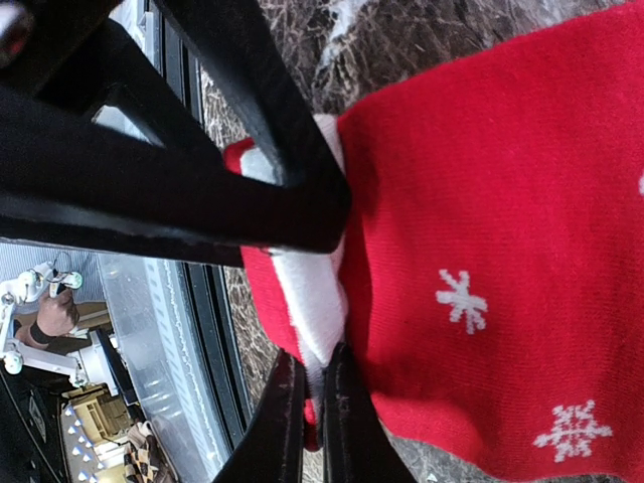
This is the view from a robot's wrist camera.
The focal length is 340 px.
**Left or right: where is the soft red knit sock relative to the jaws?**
Right.

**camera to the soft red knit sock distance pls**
48 mm.

